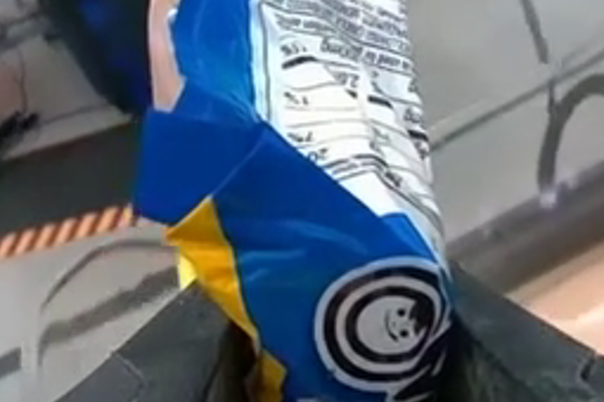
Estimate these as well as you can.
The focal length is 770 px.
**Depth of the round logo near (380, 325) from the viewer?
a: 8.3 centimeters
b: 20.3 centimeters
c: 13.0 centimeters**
a

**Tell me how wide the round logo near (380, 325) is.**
1.4 centimeters.

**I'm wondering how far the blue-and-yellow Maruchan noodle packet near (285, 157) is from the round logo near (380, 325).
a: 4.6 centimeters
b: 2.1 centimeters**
b

